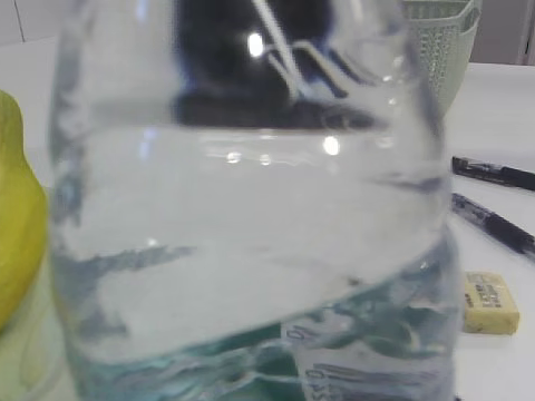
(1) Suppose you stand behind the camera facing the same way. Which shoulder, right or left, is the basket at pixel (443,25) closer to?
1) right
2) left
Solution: 1
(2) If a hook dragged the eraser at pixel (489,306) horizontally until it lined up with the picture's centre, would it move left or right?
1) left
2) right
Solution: 1
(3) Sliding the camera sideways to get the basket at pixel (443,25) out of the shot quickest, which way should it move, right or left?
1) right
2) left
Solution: 2
